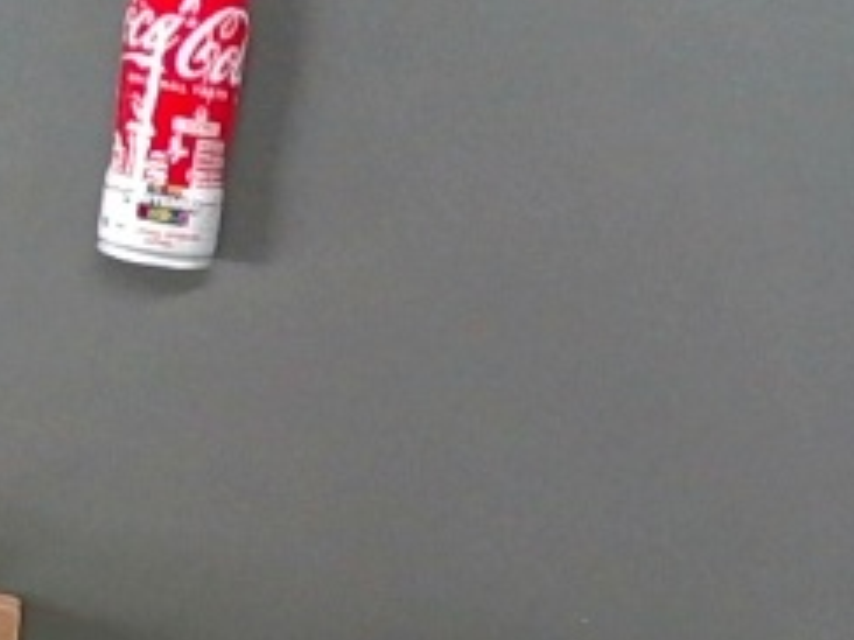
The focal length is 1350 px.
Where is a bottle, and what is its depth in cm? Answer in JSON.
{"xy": [187, 22], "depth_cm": 57.8}
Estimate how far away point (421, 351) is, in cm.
64.9
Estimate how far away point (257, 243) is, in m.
0.640
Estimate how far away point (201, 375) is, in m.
0.654
